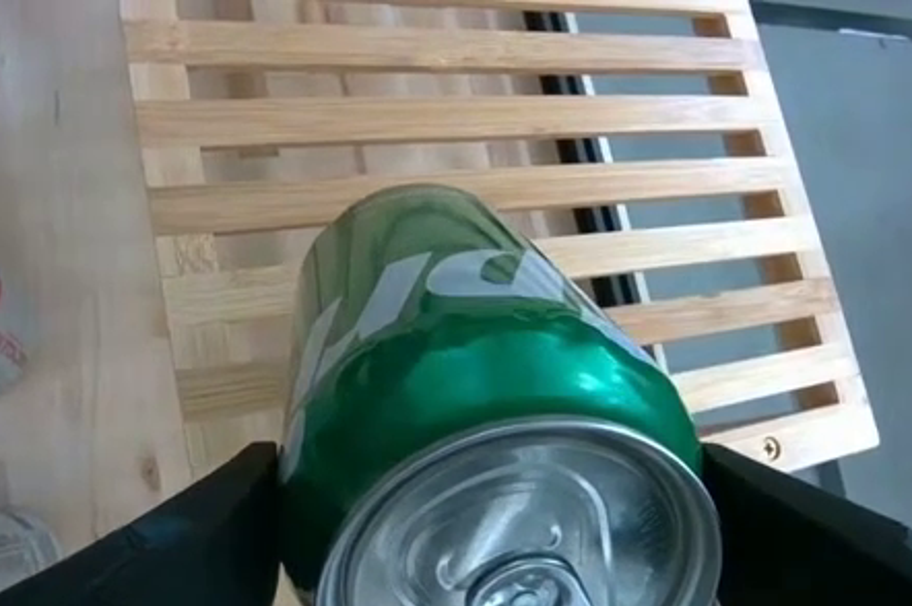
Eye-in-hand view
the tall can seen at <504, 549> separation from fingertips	1 in
